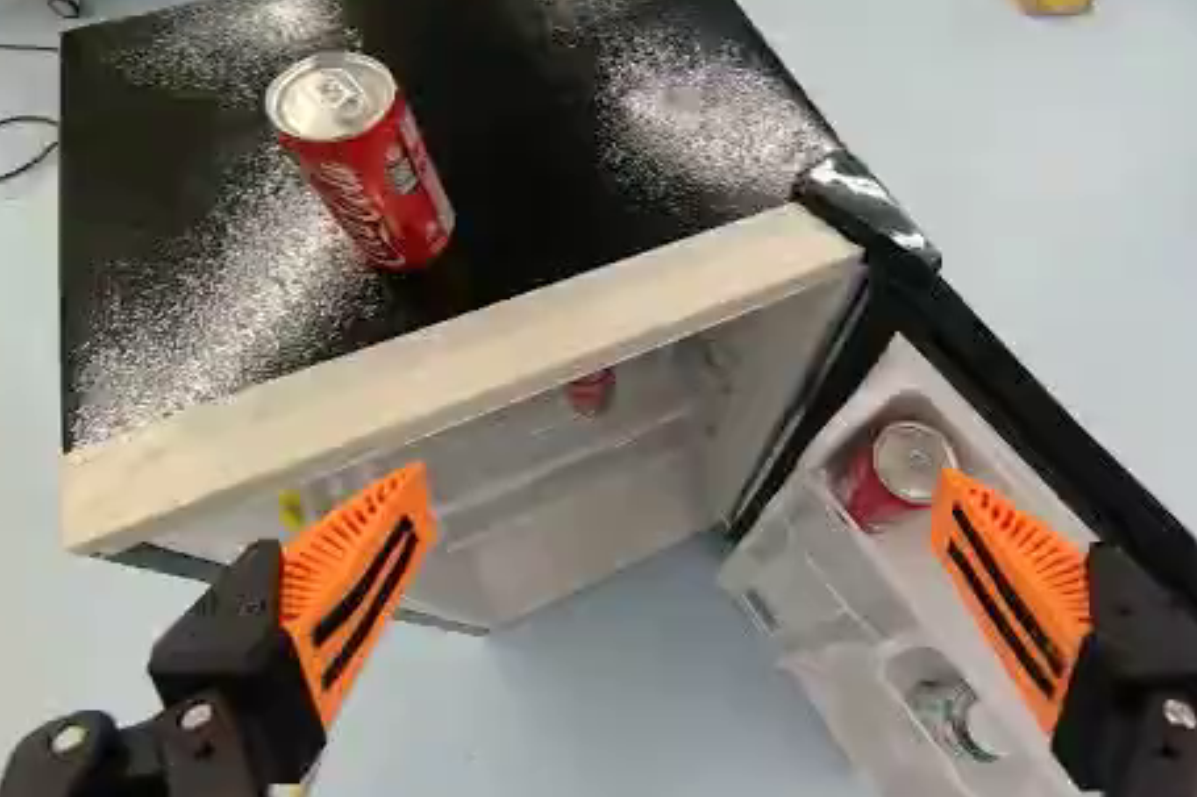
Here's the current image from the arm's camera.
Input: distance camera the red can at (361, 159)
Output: About 0.289 m
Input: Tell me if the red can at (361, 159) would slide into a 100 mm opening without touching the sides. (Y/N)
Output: Y
